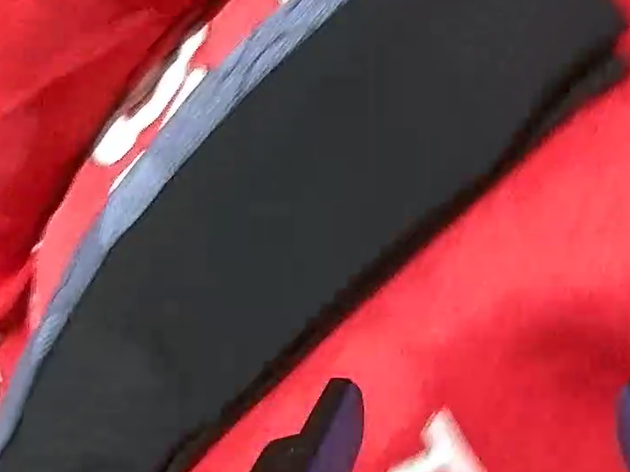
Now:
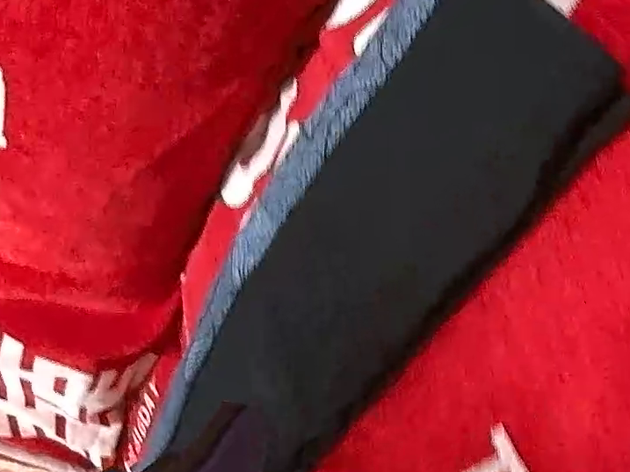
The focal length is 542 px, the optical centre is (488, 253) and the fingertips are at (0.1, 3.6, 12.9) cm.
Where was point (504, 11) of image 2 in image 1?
out of view
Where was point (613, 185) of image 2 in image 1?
[590, 150]
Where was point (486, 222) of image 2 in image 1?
[448, 175]
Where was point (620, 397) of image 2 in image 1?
[593, 378]
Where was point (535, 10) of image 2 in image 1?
out of view
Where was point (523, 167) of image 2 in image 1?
[498, 116]
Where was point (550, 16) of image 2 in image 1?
out of view
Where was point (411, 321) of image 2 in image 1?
[339, 288]
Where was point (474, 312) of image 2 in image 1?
[409, 286]
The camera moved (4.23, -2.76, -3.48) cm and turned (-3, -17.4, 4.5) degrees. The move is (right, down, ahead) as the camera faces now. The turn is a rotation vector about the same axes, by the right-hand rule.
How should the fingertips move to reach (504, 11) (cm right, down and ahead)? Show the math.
In image 1: out of view, so can't triangulate
Depth by eye ≈ 20.5 cm
Right of the camera ≈ 0.7 cm
Down from the camera ≈ -9.8 cm
From the fingertips = (right, down, depth) − fingertips = (0.7, -9.8, 20.5) − (0.1, 3.6, 12.9) = (0.6, -13.4, 7.6) cm
Between the fingers? no
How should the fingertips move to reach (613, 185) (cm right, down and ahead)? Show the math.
In image 1: (590, 150)
Lens distortion: small
Corrected for the turn = (590, 150) rotated by (3, 17.4, -4.5) degrees = (768, 91)
Disparity in x = 768 − 613 = 155 px
Pixels from centre = 768 − 488 = 280 px
Depth = (focal length × move right − pixels from centre × move ahead) / disparity = (542 × 4.23 − 280 × (-3.48)) / 155 = (2292.66 − (-974.4)) / 155 = 3267.06 / 155 = 21.1 cm
Right of the camera ≈ 5.0 cm
Down from the camera ≈ -2.7 cm
From the fingertips = (right, down, depth) − fingertips = (5.0, -2.7, 21.1) − (0.1, 3.6, 12.9) = (4.9, -6.3, 8.2) cm
Between the fingers? no
